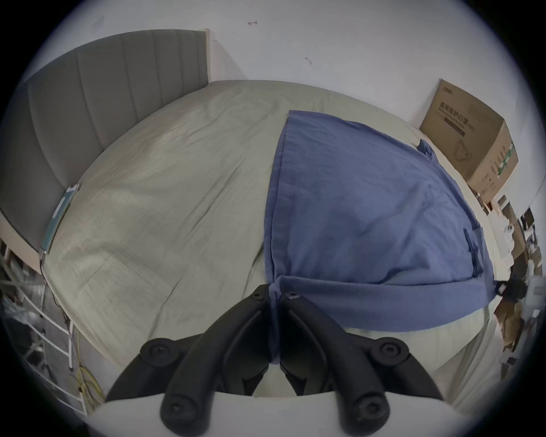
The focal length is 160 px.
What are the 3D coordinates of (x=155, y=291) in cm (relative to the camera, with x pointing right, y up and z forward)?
(-10.7, -6.5, 11.2)

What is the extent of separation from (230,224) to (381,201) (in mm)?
205

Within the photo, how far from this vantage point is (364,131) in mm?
329

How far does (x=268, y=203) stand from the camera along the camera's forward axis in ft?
0.589

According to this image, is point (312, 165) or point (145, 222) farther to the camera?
point (312, 165)

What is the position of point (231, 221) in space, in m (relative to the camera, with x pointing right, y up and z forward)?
(-0.043, -0.002, 0.164)

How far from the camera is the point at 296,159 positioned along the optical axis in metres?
0.229

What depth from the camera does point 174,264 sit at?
0.427ft

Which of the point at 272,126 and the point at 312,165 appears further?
the point at 272,126

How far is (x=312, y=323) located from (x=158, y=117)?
589mm

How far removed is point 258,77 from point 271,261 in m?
1.054

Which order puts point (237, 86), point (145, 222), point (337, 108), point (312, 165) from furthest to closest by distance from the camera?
point (237, 86) > point (337, 108) > point (312, 165) > point (145, 222)

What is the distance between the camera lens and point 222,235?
15.4 cm

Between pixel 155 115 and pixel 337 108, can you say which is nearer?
pixel 155 115

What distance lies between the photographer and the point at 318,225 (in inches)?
6.56

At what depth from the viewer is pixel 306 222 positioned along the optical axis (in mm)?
168

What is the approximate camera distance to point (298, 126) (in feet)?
0.992

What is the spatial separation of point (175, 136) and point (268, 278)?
1.065ft

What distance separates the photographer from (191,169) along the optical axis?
20.6 centimetres

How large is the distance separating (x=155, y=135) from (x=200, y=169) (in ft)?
0.711

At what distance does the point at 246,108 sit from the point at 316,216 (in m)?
0.363

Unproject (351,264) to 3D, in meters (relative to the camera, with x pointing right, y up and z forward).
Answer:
(0.078, -0.045, 0.145)

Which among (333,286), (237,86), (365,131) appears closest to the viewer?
(333,286)
